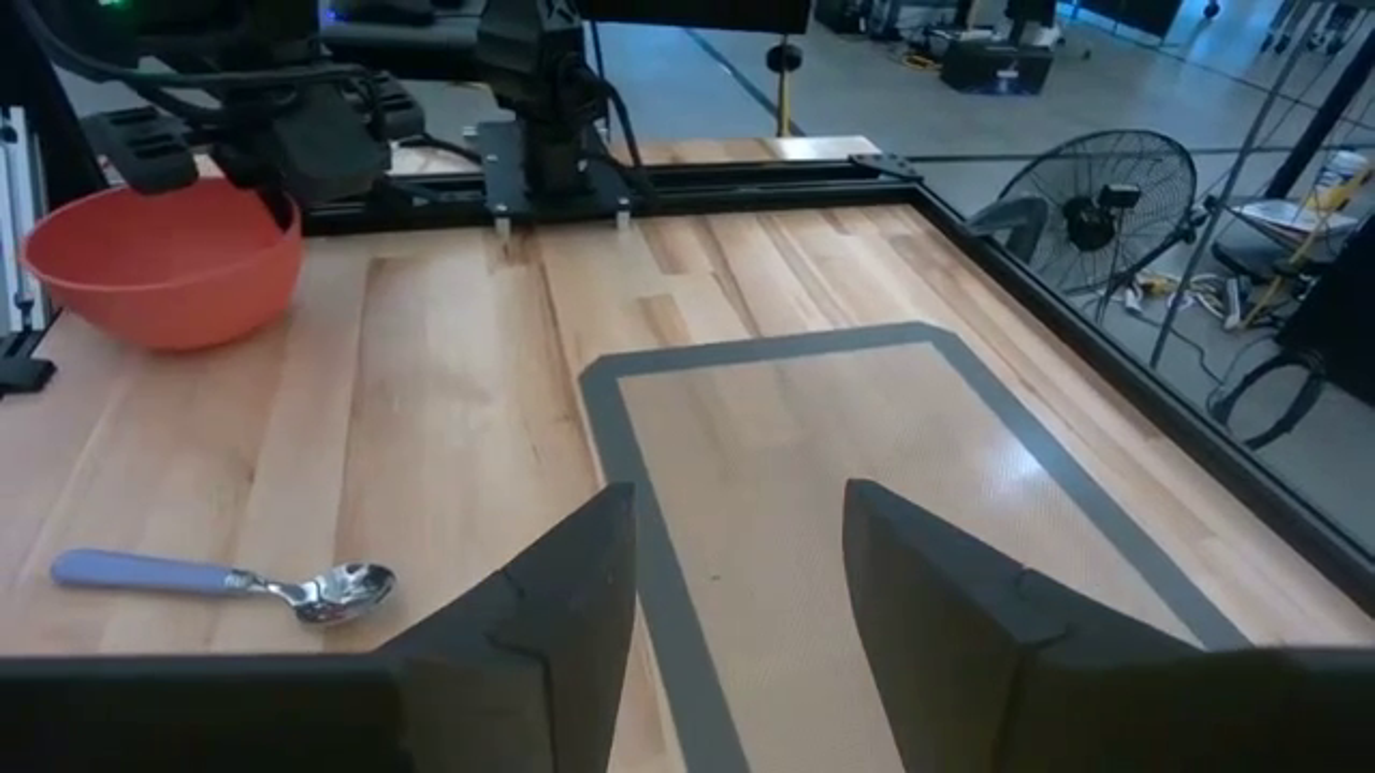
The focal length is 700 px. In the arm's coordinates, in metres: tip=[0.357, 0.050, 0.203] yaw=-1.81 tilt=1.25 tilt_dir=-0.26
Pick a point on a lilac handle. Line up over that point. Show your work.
Lilac handle: at (89, 567)
Going straight down, the gripper lands: below the picture
Error right in the picture ≈ -0.279 m
Error up in the picture ≈ 0.127 m
Picture right, in the arm's axes = (cos(yaw), sin(yaw)) = (cos(-1.81), sin(-1.81)) = (-0.237, -0.972)
Picture up, in the arm's axes = (-sin(yaw), cos(yaw)) = (0.972, -0.237)
Move = error right · picture right + error up · picture up = -0.279 · (-0.237, -0.972) + 0.127 · (0.972, -0.237) = (0.190, 0.241) m
Target = tip + move = (0.357, 0.050) + (0.190, 0.241) = (0.547, 0.291) m
Distance to move = √(0.190² + 0.241²) = 0.307 m
Already lined up (within 0.02 m)? 0.307 ≥ 0.02, so no
